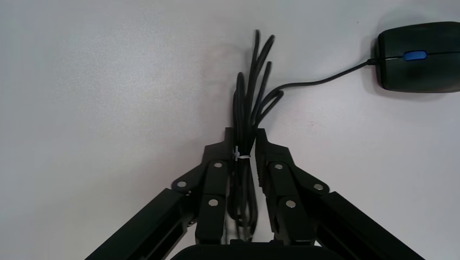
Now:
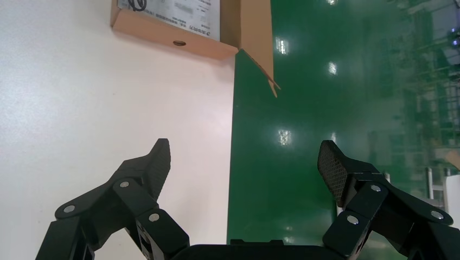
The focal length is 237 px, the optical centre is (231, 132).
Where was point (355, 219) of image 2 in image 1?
on the gripper
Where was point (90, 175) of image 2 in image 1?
[336, 126]
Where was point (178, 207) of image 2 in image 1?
[444, 186]
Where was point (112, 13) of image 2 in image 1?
out of view
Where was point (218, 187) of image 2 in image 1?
out of view
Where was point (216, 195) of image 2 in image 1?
out of view
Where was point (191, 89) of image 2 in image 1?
out of view
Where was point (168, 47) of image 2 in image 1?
out of view
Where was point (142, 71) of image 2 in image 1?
out of view
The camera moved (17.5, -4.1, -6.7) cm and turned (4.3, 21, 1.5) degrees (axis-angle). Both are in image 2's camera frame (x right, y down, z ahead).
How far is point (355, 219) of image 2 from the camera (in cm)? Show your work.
Match in image 1: it moves with the camera, so can't triangulate
Depth by eye ≈ 8.1 cm
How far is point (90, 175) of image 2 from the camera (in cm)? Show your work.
Match in image 1: (336, 126)
Lens distortion: small
With the camera's turn undone = (336, 126) rotated by (-4.3, -21, -1.5) degrees = (243, 142)
Parallax in x = 243 - 90 = 153 px
Pixels from centre = 243 - 231 = 12 px
Depth = (focal length × move right - pixels from centre × move ahead) / parallax = (237 × 17.5 - 12 × (-6.7)) / 153 = (4147.5 - (-80.4)) / 153 = 4227.9 / 153 = 27.6 cm
